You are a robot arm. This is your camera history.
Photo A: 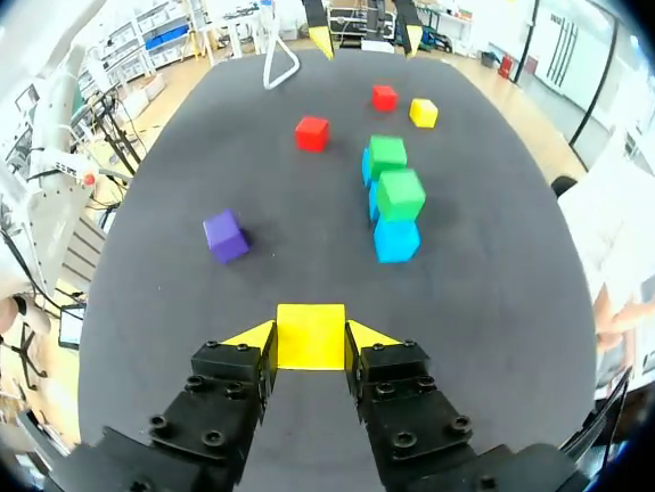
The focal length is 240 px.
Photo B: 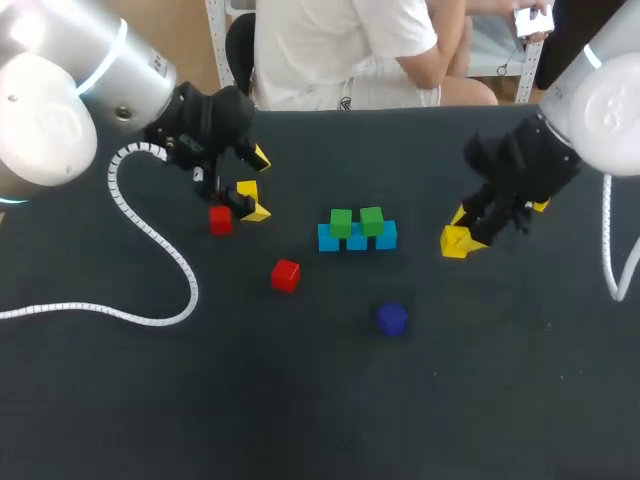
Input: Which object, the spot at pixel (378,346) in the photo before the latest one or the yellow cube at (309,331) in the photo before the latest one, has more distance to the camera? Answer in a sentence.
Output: Out of the spot at pixel (378,346) in the photo before the latest one and the yellow cube at (309,331) in the photo before the latest one, the one further from the camera is the yellow cube at (309,331) in the photo before the latest one.
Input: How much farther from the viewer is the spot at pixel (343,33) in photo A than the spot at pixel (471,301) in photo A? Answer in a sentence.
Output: The distance from the camera to the spot at pixel (343,33) in photo A minus the distance to the spot at pixel (471,301) in photo A comes out to 2.185 meters.
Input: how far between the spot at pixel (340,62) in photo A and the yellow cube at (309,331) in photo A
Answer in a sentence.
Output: The estimated distance from the yellow cube at (309,331) in photo A to the spot at pixel (340,62) in photo A is 0.558 meters.
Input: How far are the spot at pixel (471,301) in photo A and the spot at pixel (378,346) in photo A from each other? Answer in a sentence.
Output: In the real scene, the spot at pixel (471,301) in photo A and the spot at pixel (378,346) in photo A are separated by 0.165 meters, point to point.
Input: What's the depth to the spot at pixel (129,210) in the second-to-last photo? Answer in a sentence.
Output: The z-distance from the camera to the spot at pixel (129,210) in the second-to-last photo is 0.239 meters.
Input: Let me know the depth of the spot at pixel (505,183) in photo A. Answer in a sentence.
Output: Looking through the camera, the spot at pixel (505,183) in photo A is about 0.263 meters away.
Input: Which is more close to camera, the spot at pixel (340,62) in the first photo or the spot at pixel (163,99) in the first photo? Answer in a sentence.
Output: Of the spot at pixel (340,62) in the first photo and the spot at pixel (163,99) in the first photo, the lower depth value goes to the spot at pixel (340,62) in the first photo.
